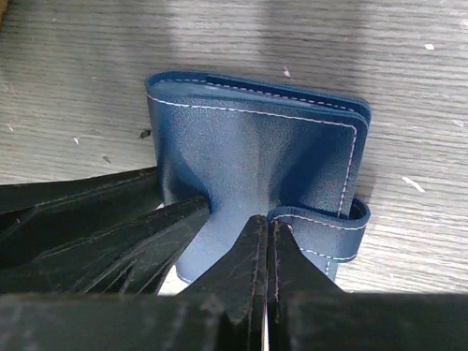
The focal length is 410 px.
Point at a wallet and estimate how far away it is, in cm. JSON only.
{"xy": [258, 141], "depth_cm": 14.2}
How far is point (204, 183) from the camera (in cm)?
15.9
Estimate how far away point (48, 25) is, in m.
0.148
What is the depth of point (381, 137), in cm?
14.1
